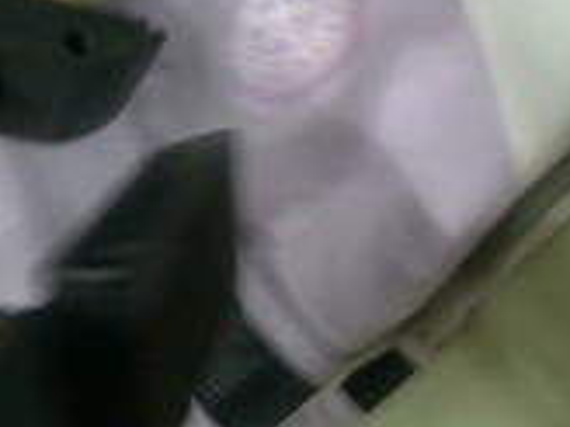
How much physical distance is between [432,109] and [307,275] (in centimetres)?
3.0

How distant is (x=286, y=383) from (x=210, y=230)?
33mm

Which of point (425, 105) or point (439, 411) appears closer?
point (425, 105)

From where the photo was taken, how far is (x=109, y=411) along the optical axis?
7.3 cm

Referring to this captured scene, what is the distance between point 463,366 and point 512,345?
12 mm

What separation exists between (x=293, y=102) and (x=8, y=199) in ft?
0.143

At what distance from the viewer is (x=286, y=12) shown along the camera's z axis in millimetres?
116

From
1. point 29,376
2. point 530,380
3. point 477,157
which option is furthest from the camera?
point 530,380

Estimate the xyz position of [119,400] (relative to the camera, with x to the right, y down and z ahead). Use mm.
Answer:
(-14, 17, 72)

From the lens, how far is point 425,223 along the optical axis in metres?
0.105

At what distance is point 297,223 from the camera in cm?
11.4

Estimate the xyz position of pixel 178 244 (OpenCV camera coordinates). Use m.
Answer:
(-0.010, 0.003, 0.077)

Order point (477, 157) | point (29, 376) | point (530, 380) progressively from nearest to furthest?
point (29, 376) → point (477, 157) → point (530, 380)

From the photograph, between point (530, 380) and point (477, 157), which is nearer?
point (477, 157)

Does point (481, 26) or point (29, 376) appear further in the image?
point (481, 26)

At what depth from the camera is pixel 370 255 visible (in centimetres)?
10.9

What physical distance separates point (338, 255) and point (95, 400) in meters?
0.047

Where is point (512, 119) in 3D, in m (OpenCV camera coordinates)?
(0.031, -0.013, 0.100)

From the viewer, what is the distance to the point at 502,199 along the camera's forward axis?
0.336 feet

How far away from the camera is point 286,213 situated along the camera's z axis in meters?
0.115

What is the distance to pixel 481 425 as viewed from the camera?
0.546ft

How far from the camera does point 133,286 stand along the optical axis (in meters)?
0.071

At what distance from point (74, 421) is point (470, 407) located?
11.5 centimetres
